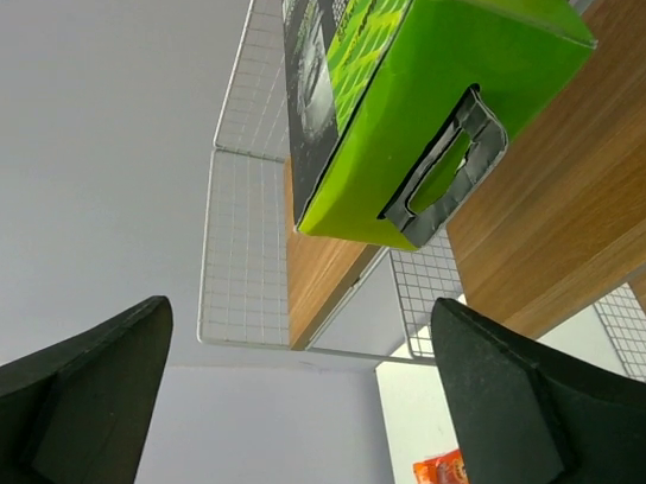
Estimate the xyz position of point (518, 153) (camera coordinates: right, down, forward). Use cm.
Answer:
(15.9, -7.2, 38.8)

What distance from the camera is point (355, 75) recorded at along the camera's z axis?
0.137 metres

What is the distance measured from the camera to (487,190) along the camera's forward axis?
1.369 feet

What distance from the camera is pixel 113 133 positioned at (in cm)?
46.0

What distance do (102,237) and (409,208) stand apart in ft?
1.745

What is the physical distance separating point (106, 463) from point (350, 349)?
36.39 inches

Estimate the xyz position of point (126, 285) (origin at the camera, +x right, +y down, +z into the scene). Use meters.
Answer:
(-0.296, 0.065, 0.689)

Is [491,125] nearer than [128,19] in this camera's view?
Yes

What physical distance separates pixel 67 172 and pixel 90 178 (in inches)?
0.96

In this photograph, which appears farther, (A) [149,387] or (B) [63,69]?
(B) [63,69]

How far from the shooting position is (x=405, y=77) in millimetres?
125

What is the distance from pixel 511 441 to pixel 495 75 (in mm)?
90

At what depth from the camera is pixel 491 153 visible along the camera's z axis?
0.127 metres

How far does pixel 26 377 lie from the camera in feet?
0.258

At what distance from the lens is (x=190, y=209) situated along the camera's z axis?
1.864 ft

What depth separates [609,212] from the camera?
0.300 m

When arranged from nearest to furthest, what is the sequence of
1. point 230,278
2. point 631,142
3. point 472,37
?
point 472,37, point 631,142, point 230,278

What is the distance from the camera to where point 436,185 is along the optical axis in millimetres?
150

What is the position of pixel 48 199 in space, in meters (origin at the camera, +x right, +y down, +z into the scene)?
(-0.317, -0.049, 0.521)

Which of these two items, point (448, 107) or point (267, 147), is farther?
point (267, 147)

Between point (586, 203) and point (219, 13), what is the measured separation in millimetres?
314

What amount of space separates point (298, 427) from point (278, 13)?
2.804ft

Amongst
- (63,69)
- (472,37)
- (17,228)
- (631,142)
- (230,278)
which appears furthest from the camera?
(17,228)
